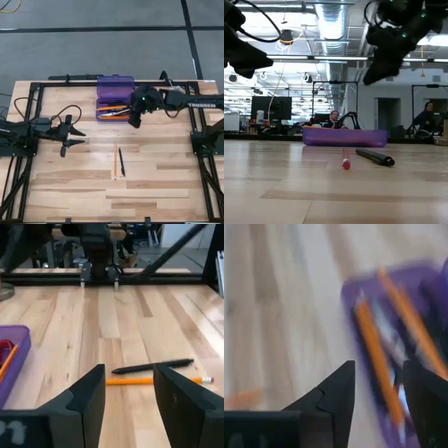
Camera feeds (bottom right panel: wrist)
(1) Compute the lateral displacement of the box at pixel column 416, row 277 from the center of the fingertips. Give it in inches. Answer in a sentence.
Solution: The lateral move that lines the hand up with the box at pixel column 416, row 277 is 2.6 inches right.
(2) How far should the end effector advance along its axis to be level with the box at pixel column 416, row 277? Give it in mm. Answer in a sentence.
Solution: The approach-axis offset between the TCP and the box at pixel column 416, row 277 is 208 millimetres.
